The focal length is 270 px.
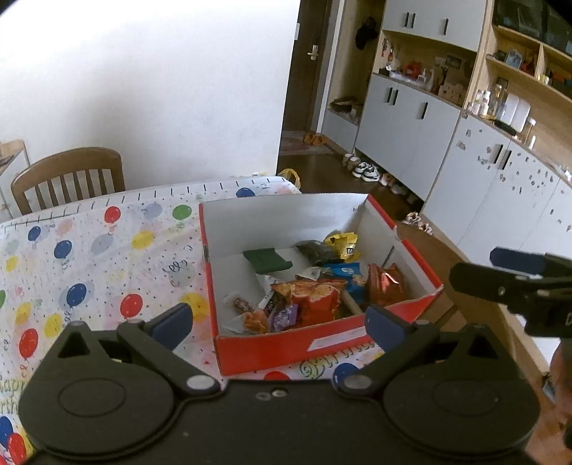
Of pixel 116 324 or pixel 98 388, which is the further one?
pixel 116 324

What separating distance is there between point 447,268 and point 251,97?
3.493ft

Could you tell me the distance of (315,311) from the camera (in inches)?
11.67

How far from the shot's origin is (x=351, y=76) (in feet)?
8.21

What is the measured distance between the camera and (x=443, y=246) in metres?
0.48

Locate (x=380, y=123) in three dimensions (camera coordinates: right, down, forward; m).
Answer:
(0.872, -1.055, 2.060)

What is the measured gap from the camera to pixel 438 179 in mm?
1675

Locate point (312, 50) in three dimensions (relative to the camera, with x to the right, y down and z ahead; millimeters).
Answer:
(347, -2107, 2341)

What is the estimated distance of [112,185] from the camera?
0.75m

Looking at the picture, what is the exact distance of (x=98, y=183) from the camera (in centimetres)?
73.6

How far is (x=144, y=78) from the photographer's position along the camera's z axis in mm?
832

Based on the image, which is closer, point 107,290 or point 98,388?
point 98,388

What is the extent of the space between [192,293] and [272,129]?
42.89 inches

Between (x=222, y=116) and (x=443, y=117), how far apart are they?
1496 millimetres

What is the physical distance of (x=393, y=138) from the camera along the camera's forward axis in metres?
1.98

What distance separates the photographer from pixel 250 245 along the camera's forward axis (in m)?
0.43

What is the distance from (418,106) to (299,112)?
1.52m

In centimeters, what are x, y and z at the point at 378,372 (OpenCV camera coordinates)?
(2.6, 3.5, 6.2)

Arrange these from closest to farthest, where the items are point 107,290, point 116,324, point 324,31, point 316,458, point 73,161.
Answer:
point 316,458, point 116,324, point 107,290, point 73,161, point 324,31

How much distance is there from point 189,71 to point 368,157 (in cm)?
197.5

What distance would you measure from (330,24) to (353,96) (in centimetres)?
90.2

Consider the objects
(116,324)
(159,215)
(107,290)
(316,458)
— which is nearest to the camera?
(316,458)

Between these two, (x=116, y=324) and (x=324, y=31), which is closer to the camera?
(x=116, y=324)
